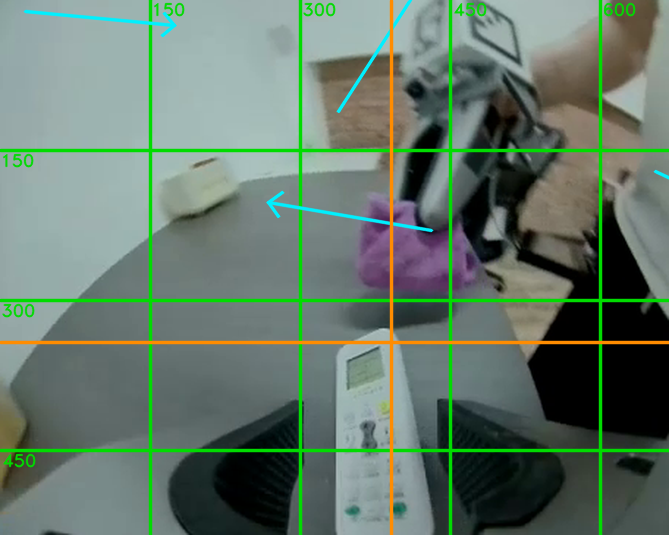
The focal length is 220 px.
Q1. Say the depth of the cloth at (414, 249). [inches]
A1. 6.1in

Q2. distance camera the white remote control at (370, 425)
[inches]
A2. 4.2in

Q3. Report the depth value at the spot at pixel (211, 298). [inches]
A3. 10.6in

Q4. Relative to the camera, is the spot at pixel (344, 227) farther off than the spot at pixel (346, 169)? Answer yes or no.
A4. No

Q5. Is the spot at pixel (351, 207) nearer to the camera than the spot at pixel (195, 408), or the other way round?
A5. The spot at pixel (195, 408)

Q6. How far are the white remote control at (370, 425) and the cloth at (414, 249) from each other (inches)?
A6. 4.8in

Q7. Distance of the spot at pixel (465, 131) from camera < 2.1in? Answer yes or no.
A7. No

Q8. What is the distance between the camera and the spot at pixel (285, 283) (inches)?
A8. 10.6in

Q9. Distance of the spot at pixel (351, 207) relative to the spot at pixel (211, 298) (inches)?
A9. 12.6in

